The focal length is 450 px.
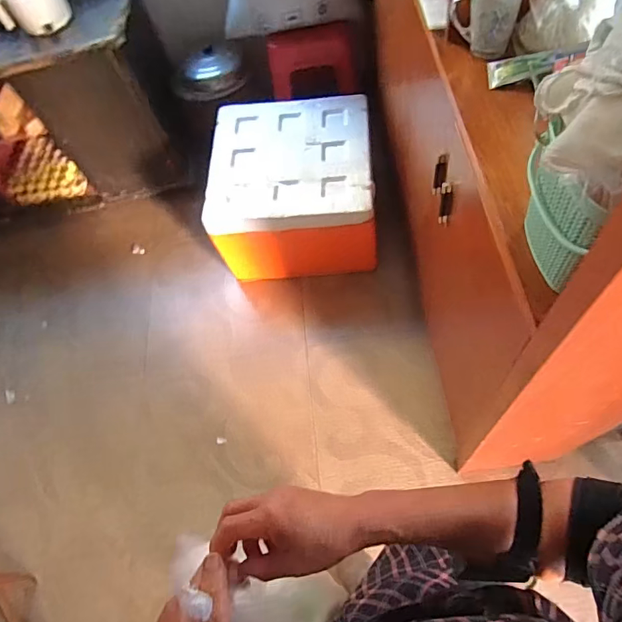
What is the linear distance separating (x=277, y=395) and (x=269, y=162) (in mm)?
774

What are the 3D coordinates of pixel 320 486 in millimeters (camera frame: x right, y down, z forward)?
(31, 537, 1334)

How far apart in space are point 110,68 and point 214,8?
1.717 ft

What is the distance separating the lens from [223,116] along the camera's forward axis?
1.643 meters

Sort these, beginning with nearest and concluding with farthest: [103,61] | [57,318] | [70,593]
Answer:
[70,593] → [103,61] → [57,318]

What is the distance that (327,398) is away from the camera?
1454mm

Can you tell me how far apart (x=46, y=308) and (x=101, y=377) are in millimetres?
406

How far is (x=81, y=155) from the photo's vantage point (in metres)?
1.842

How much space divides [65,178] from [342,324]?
4.108 feet

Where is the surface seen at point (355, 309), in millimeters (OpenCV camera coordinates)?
(166, -2, 1623)

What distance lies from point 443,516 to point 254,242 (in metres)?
1.430

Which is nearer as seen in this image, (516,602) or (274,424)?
(516,602)

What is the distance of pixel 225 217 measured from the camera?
4.763ft

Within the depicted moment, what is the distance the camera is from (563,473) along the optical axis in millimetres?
1282

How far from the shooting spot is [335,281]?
1.632 m

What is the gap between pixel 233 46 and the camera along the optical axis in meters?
1.672

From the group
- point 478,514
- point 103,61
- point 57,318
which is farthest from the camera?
point 57,318

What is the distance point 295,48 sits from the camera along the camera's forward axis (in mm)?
1639

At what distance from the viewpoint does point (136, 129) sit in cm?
168.5

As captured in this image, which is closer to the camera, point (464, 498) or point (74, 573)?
point (464, 498)

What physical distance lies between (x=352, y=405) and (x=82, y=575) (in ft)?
3.021

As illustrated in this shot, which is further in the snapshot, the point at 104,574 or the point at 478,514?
the point at 104,574

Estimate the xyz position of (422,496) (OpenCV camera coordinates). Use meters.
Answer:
(0.096, 0.160, 0.367)
